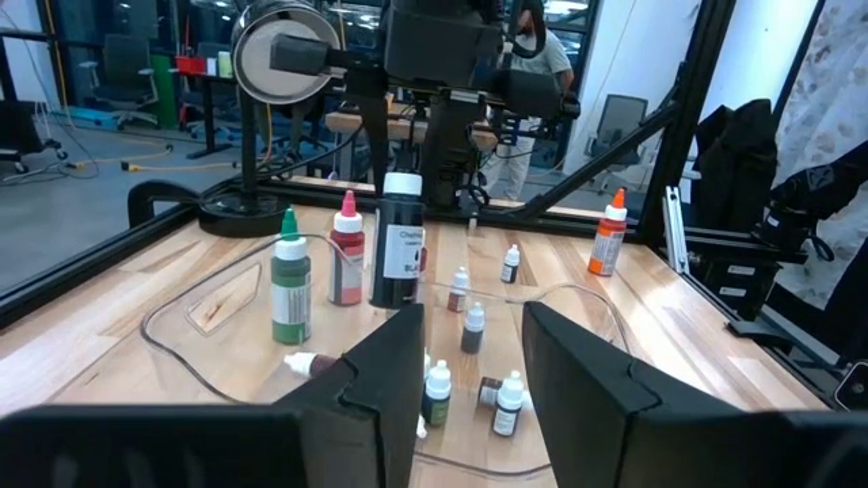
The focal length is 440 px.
Q: The white cap at [402, 183] vs the green bottle at [290, 262], which is nearer the lens?
A: The white cap.
Q: real length of the green bottle at [290, 262]? Roughly is fine.
A: Approximately 12 centimetres.
